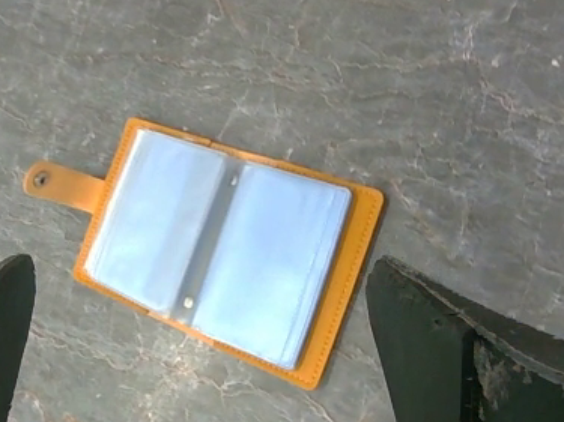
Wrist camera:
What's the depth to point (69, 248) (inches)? Looks like 13.8 inches.
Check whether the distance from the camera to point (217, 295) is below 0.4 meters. Yes
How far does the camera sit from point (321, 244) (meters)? Its depth is about 0.298 meters.
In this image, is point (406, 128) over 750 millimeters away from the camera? No
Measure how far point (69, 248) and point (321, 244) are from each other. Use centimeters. ~15.9 centimeters
